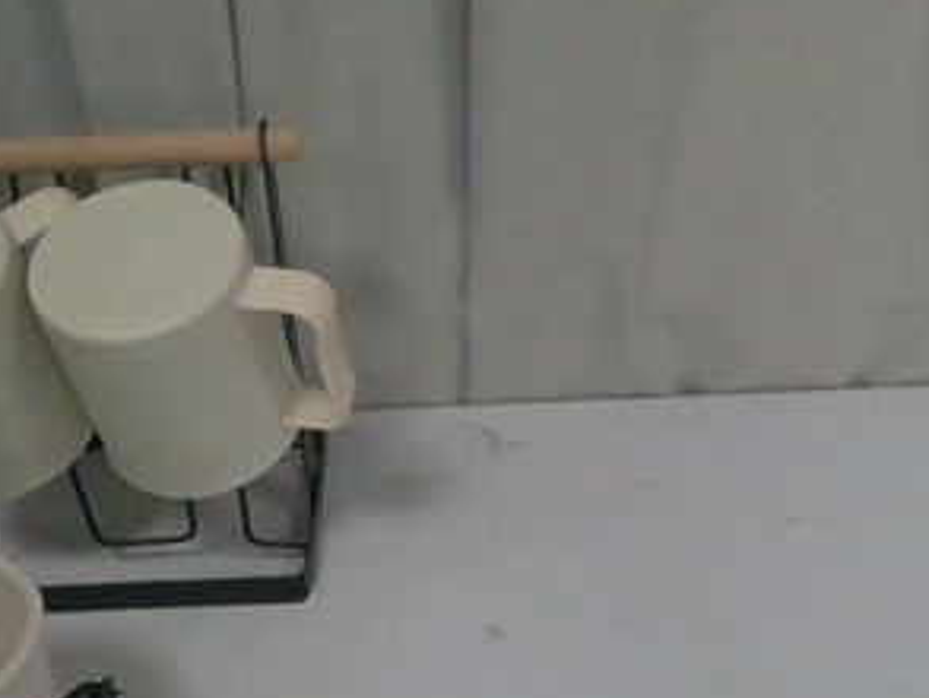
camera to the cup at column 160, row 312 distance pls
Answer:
41.4 centimetres.
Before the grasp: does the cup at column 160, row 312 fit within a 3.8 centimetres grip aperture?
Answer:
No
